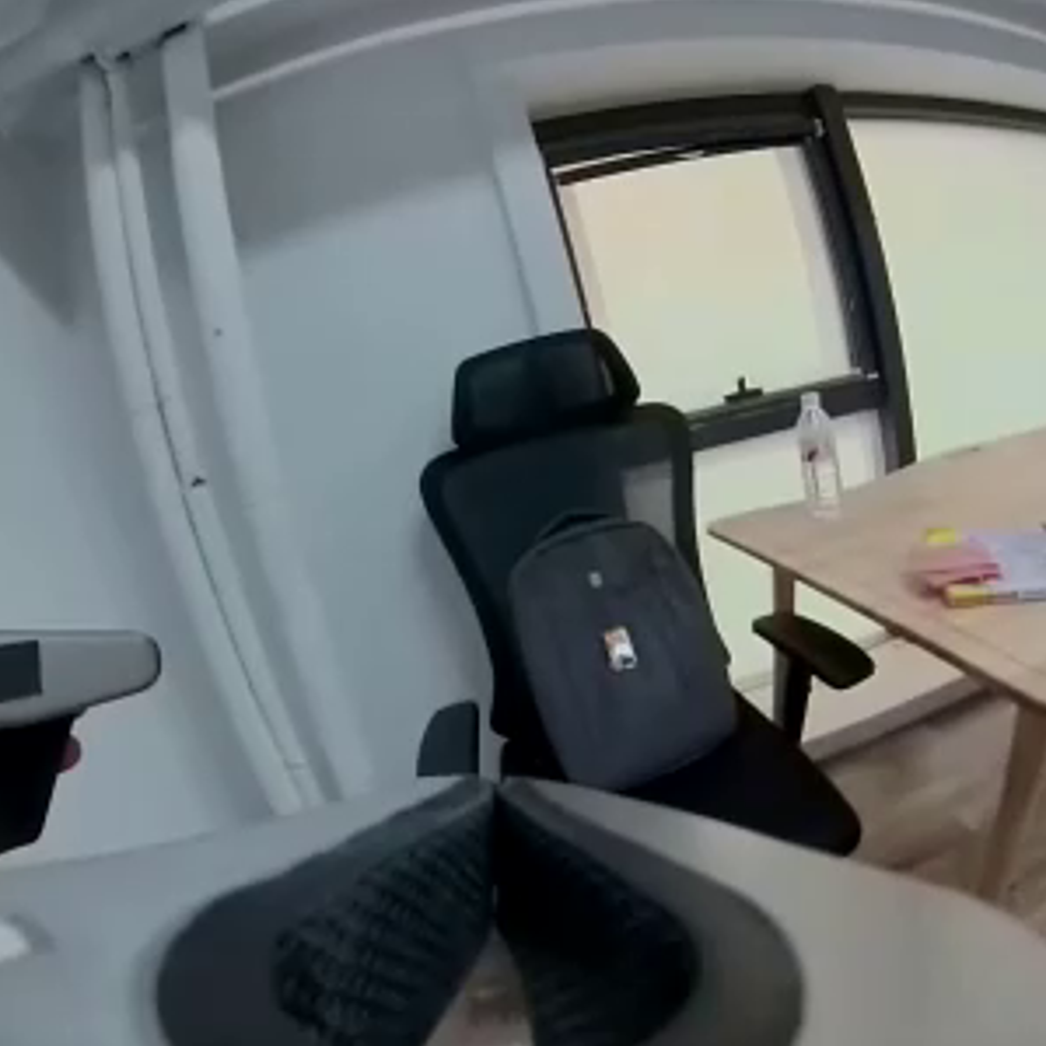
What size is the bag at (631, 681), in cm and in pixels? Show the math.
Real span ≈ 45.4 cm
Opposite edges: (570, 519), (665, 771)
Span in pixels = √((665 − 570)² + (771 − 519)²) = 269 px
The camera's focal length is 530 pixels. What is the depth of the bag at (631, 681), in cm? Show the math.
Depth = focal length × real span / span in pixels = 530 × 45.4 / 269 = 89.4 cm
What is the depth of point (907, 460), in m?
1.356
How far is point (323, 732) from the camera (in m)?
0.954
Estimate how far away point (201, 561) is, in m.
0.901
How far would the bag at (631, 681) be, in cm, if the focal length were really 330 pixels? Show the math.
Depth = focal length × real span / span in pixels = 330 × 45.4 / 269 = 55.7 cm
